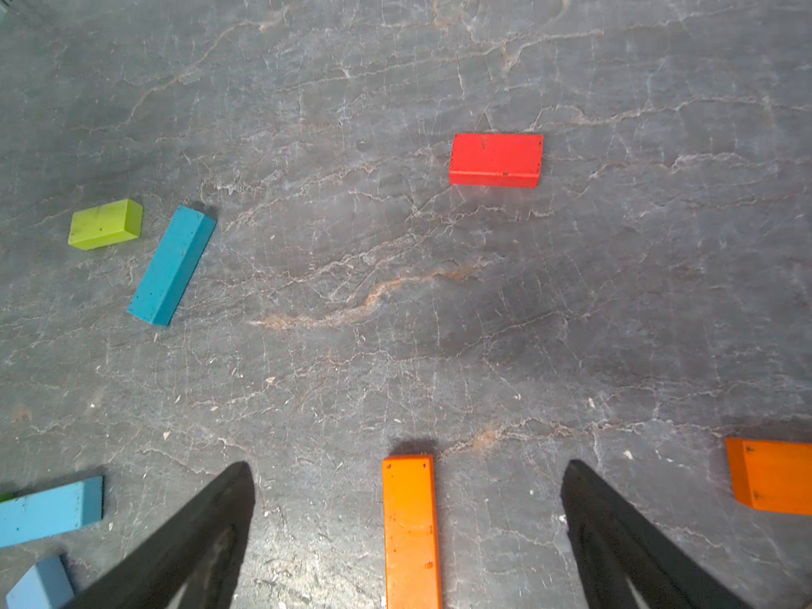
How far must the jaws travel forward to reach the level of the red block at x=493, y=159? 7.3 inches along the approach axis.
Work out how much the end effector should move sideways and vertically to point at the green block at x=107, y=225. 10.5 inches left and 0.2 inches up in the gripper's own frame.
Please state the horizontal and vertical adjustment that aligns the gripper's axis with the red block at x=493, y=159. To center the red block at x=493, y=159 on the tool axis, the gripper moves 2.2 inches right and 2.4 inches up.
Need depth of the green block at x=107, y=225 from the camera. Roughly 11.7 inches.
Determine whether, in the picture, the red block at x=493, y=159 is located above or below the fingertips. The red block at x=493, y=159 appears above the fingertips in the picture.
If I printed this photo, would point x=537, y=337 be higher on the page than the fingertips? Yes.
